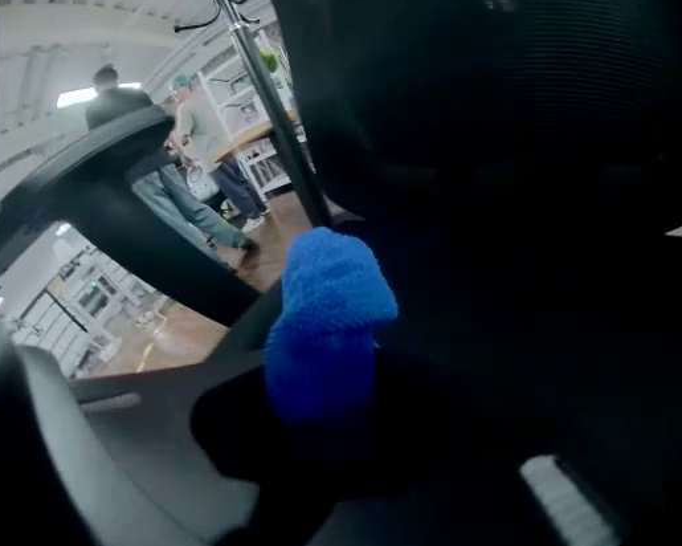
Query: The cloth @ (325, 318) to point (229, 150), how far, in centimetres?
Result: about 81.6 centimetres
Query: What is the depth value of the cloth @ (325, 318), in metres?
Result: about 0.067 metres
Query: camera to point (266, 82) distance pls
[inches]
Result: about 12.8 inches
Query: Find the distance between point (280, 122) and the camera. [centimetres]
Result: about 39.2 centimetres
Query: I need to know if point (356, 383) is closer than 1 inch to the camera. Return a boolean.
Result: false
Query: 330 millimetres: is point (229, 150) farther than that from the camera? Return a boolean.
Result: true
